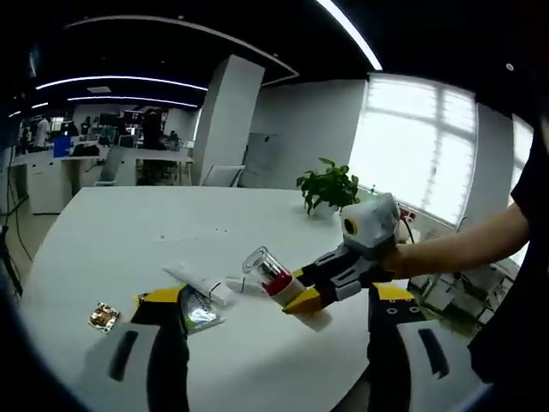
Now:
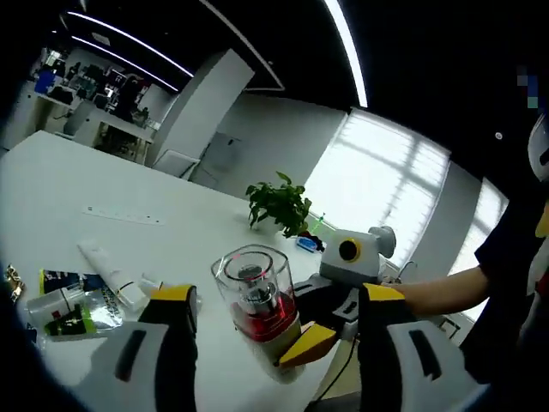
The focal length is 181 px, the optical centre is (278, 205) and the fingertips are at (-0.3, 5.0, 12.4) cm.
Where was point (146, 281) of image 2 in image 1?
[230, 279]
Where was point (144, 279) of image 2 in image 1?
[229, 278]
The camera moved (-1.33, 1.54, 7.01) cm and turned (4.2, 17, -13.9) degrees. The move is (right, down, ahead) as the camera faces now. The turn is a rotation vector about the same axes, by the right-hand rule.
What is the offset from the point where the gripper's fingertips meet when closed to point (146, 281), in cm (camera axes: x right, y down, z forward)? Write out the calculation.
In image 1: (230, 279)
Lens distortion: too large to triangulate
Depth ≈ 23.2 cm
Right of the camera ≈ -23.0 cm
Down from the camera ≈ 13.2 cm
From the fingertips = (right, down, depth) - fingertips = (-23.0, 13.2, 23.2) - (-0.3, 5.0, 12.4) = (-22.7, 8.2, 10.8) cm
If I closed now, would that point be between the fingertips? no
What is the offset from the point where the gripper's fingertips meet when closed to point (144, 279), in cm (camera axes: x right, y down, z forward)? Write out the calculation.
In image 1: (229, 278)
Lens distortion: too large to triangulate
Depth ≈ 23.2 cm
Right of the camera ≈ -23.3 cm
Down from the camera ≈ 12.9 cm
From the fingertips = (right, down, depth) - fingertips = (-23.3, 12.9, 23.2) - (-0.3, 5.0, 12.4) = (-23.0, 7.9, 10.8) cm
If I closed now, would that point be between the fingertips? no
